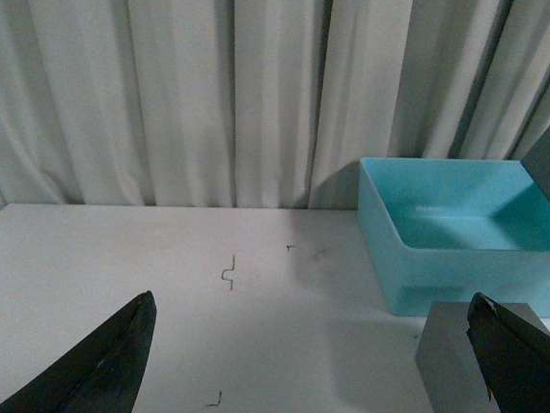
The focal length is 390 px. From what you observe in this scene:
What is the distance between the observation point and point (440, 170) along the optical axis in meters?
0.593

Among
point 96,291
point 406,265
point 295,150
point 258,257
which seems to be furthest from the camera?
point 295,150

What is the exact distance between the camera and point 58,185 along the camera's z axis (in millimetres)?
633

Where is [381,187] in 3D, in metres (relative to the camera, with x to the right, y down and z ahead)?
(0.167, -0.029, 0.607)

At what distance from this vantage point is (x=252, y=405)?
1.135ft

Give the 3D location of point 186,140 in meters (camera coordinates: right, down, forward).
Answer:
(-0.132, -0.098, 0.575)

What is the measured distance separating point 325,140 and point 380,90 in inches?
3.99

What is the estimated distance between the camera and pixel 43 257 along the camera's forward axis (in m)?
0.523

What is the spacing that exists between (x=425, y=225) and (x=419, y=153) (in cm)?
11.3

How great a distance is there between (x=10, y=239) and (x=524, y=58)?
76.0 cm

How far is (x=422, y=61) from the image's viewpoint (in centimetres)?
53.2

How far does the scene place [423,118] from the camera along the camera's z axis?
57.9cm

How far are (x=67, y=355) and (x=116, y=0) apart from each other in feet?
1.706

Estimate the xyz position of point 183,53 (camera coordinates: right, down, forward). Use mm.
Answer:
(-119, -200, 505)

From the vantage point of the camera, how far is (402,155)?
1.997 ft

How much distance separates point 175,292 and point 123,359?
1.346 ft

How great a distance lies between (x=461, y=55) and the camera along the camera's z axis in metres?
0.515

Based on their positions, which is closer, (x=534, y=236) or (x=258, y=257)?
(x=258, y=257)

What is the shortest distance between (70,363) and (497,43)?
0.617 meters

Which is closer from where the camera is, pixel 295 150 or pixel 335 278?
pixel 335 278

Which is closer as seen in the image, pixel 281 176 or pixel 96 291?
pixel 96 291

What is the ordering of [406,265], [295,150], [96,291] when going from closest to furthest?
[406,265], [96,291], [295,150]

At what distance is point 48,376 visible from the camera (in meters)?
0.068
